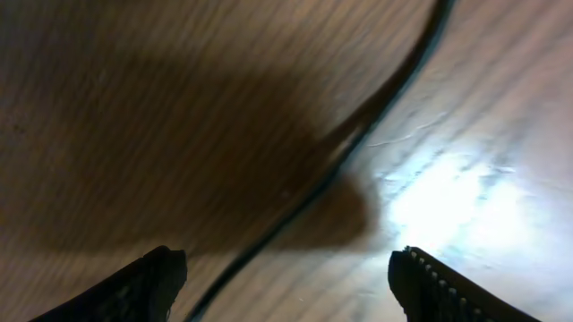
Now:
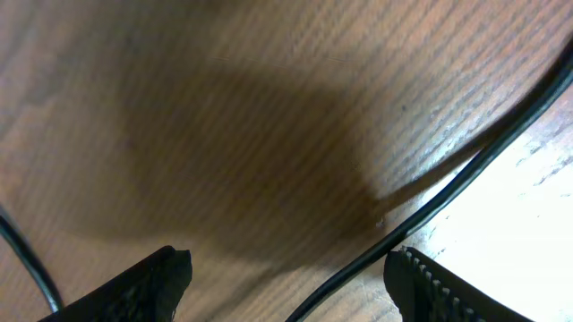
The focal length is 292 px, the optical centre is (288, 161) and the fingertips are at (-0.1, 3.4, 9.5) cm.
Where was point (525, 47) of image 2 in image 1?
[394, 22]
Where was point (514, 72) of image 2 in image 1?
[388, 44]
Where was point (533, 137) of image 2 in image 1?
[408, 102]
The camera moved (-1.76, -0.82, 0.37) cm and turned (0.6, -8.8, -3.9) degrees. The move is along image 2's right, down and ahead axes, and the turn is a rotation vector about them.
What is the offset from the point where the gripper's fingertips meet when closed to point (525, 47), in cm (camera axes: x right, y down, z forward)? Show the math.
Match in image 1: (394, 22)
Lens distortion: small
With the camera's turn undone = (394, 22) rotated by (-0.6, 8.8, 3.9) degrees = (458, 25)
Disparity in x = 458 − 525 = -67 px
Pixels from centre = 458 − 288 = 170 px
Depth = (focal length × move right − pixels from centre × move ahead) ÷ disparity = (292 × (-1.76) − 170 × 0.37) ÷ (-67) = (-513.92 − 62.9) ÷ (-67) = -576.82 ÷ (-67) = 8.6 cm
Right of the camera = (x − centre x) × depth ÷ focal length = (525 − 288) × 8.6 ÷ 292 = 7.0 cm
Down from the camera = (y − centre y) × depth ÷ focal length = (47 − 161) × 8.6 ÷ 292 = -3.4 cm
Offset = (right, down, depth) − fingertips = (7.0, -3.4, 8.6) − (-0.1, 3.4, 9.5) = (7.1, -6.8, -0.9) cm
If I closed now, would that point be between the fingertips? no
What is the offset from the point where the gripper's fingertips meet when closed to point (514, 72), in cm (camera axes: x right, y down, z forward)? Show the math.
Match in image 1: (388, 44)
Lens distortion: small
With the camera's turn undone = (388, 44) rotated by (-0.6, 8.8, 3.9) degrees = (449, 49)
Disparity in x = 449 − 514 = -65 px
Pixels from centre = 449 − 288 = 161 px
Depth = (focal length × move right − pixels from centre × move ahead) ÷ disparity = (292 × (-1.76) − 161 × 0.37) ÷ (-65) = (-513.92 − 59.57) ÷ (-65) = -573.49 ÷ (-65) = 8.8 cm
Right of the camera = (x − centre x) × depth ÷ focal length = (514 − 288) × 8.8 ÷ 292 = 6.8 cm
Down from the camera = (y − centre y) × depth ÷ focal length = (72 − 161) × 8.8 ÷ 292 = -2.7 cm
Offset = (right, down, depth) − fingertips = (6.8, -2.7, 8.8) − (-0.1, 3.4, 9.5) = (6.9, -6.1, -0.7) cm
If I closed now, would that point be between the fingertips? no
